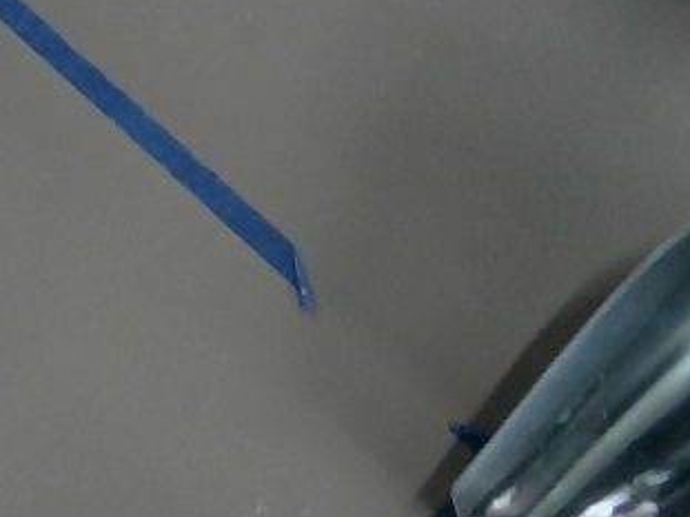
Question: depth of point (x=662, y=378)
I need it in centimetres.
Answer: Roughly 26.5 cm.

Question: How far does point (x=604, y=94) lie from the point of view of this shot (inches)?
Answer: Roughly 11.8 in.

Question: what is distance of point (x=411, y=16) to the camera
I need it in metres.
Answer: Roughly 0.312 m.

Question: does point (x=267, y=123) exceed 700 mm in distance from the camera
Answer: No.

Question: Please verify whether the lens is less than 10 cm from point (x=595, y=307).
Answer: No.

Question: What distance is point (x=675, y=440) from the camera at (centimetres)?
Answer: Roughly 26.6 cm.

